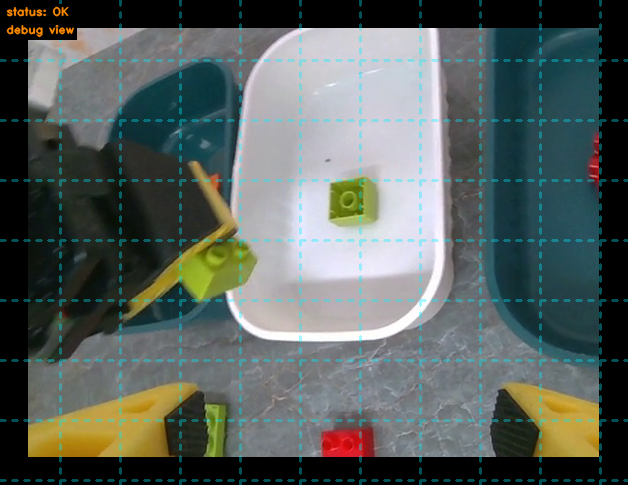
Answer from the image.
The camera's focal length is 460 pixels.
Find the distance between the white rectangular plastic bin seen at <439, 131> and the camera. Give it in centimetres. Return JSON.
{"answer_cm": 27.5}
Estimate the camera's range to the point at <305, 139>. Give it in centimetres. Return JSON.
{"answer_cm": 41.2}
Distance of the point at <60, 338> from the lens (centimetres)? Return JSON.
{"answer_cm": 18.5}
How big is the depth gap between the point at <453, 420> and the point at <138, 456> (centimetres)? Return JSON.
{"answer_cm": 22.4}
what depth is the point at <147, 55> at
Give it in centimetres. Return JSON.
{"answer_cm": 59.8}
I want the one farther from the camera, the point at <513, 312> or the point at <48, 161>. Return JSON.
{"answer": "point at <513, 312>"}
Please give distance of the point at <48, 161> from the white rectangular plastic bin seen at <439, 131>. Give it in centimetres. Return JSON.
{"answer_cm": 20.8}
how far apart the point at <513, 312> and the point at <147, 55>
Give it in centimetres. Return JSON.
{"answer_cm": 55.8}
